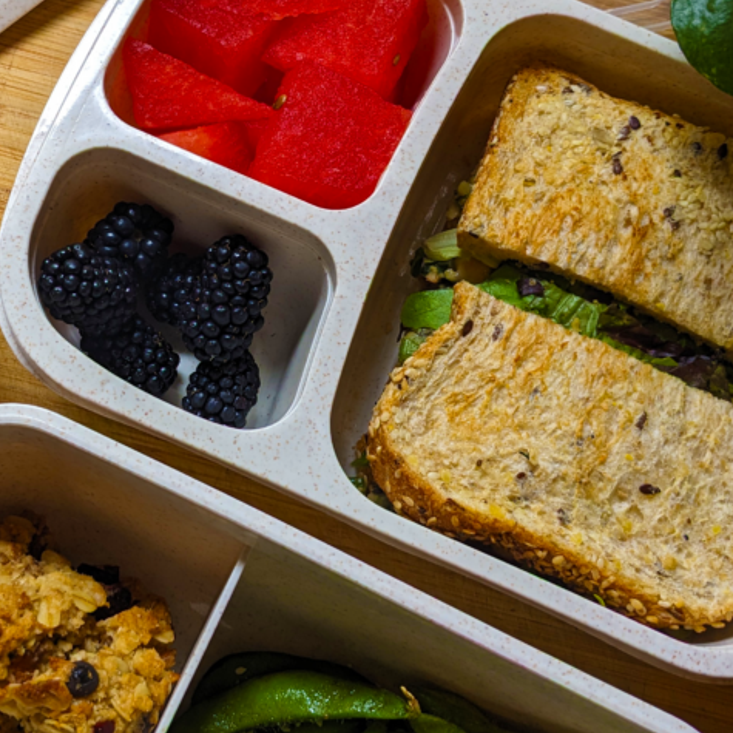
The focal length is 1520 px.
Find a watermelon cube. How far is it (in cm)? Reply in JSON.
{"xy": [358, 33], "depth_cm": 38.3}
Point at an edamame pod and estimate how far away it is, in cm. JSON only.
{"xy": [266, 715], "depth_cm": 38.1}
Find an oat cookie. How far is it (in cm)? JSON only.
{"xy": [51, 642], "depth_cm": 36.1}
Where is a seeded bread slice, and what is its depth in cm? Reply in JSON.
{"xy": [582, 465], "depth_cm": 37.5}
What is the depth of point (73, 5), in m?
0.41
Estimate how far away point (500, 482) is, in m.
0.37
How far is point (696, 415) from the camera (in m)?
0.38
